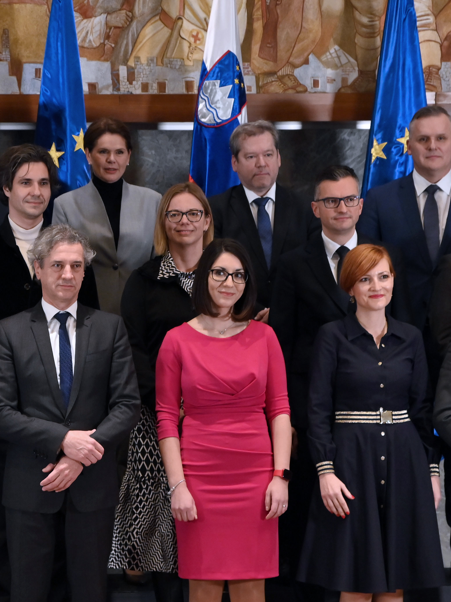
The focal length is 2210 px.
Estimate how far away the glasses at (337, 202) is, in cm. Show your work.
Edges: (316, 202), (360, 198)
Real size ≈ 16.4 cm
Apparent size = √((360 - 316)² + (202 - 198)²) = 44 px
Distance from the camera = focal length × real size / apparent size = 2210 × 16.4 / 44 = 823.7 cm
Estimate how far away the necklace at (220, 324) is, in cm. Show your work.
Edges: (194, 326), (247, 325)
Real size ≈ 18.5 cm
Apparent size = √((247 - 194)² + (326 - 325)²) = 53 px
Distance from the camera = focal length × real size / apparent size = 2210 × 18.5 / 53 = 771.4 cm
